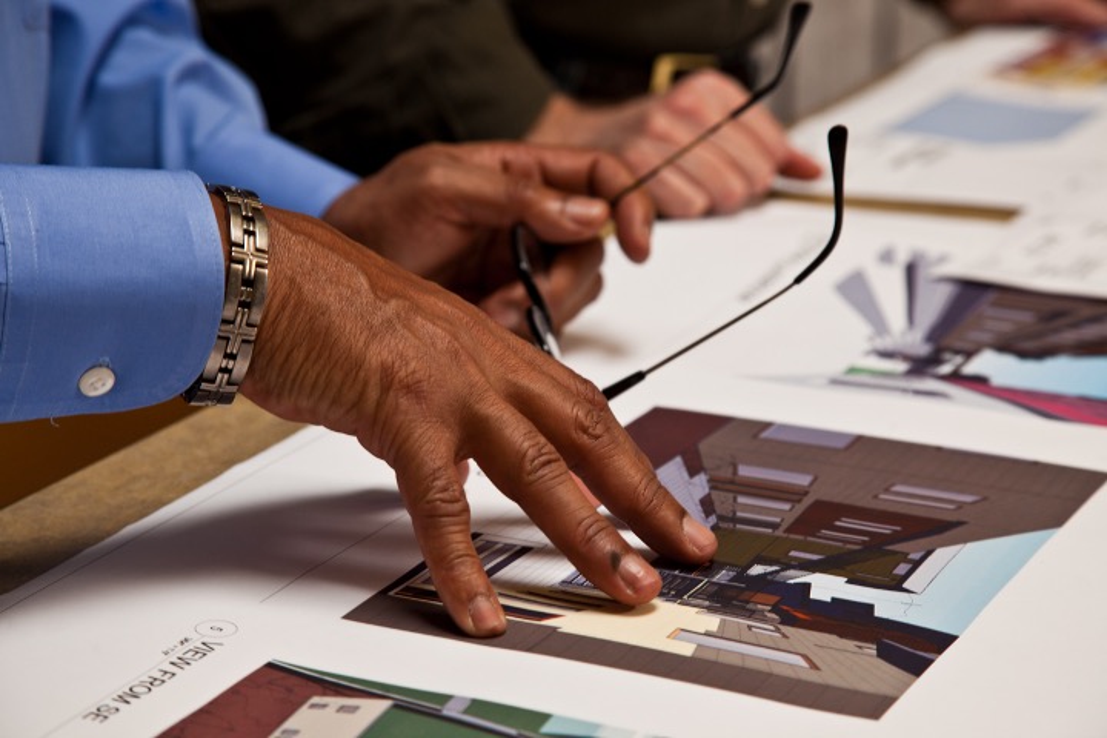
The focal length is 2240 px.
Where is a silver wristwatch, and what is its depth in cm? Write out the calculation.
Location: (237, 299)
Endpoints: (220, 403), (252, 192)
Span in pixels = √((252 − 220)² + (403 − 192)²) = 213 px
Real span ≈ 6.3 cm
Depth = focal length × real span / span in pixels = 2240 × 6.3 / 213 = 66.3 cm
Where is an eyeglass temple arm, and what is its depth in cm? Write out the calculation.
Location: (837, 176)
Endpoints: (615, 397), (846, 132)
Span in pixels = √((846 − 615)² + (397 − 132)²) = 352 px
Real span ≈ 11.8 cm
Depth = focal length × real span / span in pixels = 2240 × 11.8 / 352 = 75.1 cm
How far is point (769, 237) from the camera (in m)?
1.008
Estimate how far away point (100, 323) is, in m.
0.658
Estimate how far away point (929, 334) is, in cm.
87.8
